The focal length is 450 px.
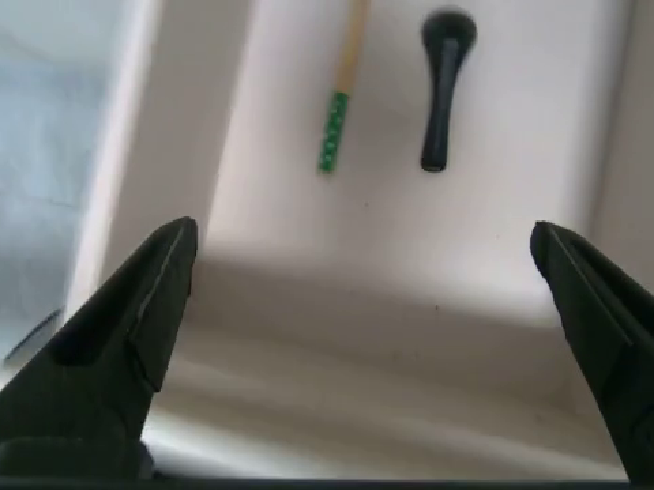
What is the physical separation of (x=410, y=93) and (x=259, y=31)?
15.3cm

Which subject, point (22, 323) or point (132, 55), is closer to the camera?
point (132, 55)

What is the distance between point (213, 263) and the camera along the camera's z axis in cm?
41.2

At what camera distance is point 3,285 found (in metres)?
0.906

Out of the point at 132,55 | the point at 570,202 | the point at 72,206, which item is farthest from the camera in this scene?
the point at 72,206

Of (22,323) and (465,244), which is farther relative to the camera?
(22,323)

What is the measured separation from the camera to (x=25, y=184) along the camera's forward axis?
2.952ft

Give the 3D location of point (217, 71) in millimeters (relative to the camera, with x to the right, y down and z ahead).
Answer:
(-94, -148, 377)

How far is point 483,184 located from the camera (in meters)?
0.383

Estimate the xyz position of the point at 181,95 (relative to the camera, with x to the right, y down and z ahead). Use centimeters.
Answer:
(-10.9, -11.2, 33.2)

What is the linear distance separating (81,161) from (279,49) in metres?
0.644

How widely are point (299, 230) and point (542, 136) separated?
22.8 cm

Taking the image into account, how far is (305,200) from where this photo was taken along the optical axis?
0.407 meters

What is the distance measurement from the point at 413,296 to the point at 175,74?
10.22 inches

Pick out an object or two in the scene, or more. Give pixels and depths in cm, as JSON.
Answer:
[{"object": "spoon", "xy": [442, 89], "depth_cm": 38.6}, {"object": "chopsticks", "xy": [339, 110], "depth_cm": 40.4}]

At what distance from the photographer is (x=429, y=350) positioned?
38.3cm

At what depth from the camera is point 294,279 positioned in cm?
40.5

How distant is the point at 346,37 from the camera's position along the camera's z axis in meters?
0.407
